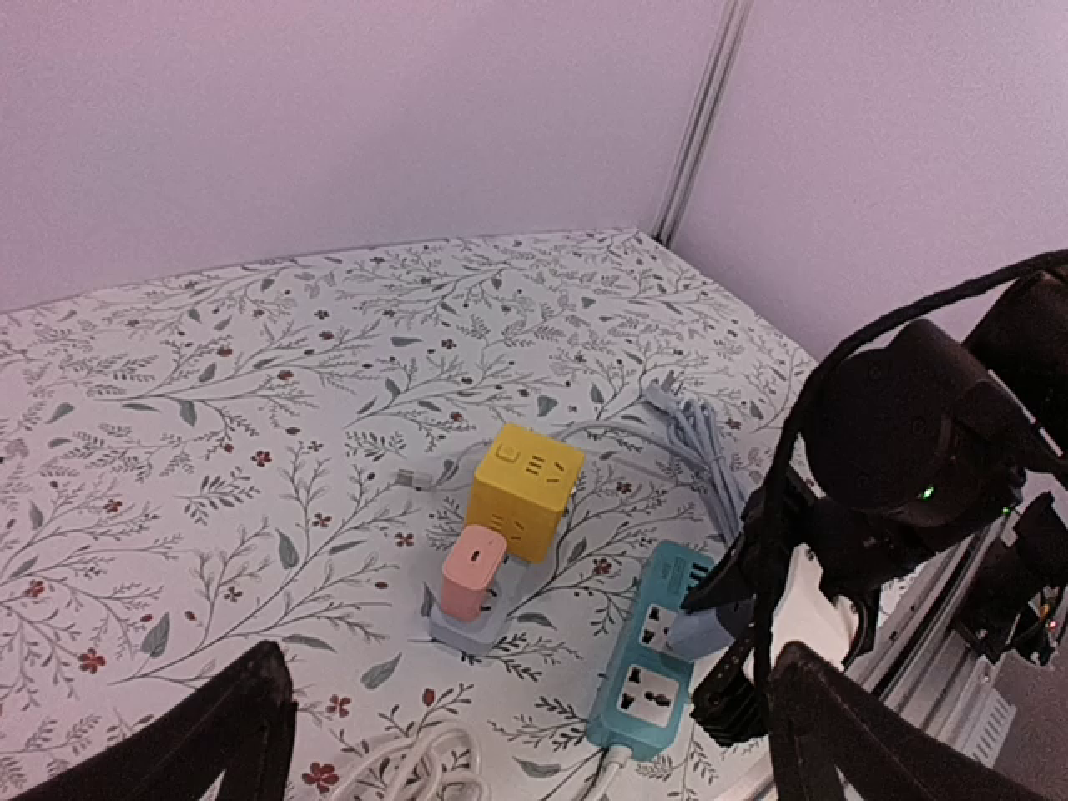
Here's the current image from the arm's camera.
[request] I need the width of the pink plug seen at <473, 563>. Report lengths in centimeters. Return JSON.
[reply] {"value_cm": 2.7}
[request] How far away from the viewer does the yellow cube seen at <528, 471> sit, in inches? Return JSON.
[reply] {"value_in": 13.9}
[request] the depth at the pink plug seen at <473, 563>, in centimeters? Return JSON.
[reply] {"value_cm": 31.1}
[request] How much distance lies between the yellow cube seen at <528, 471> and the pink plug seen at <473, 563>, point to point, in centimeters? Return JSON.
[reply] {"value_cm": 7.0}
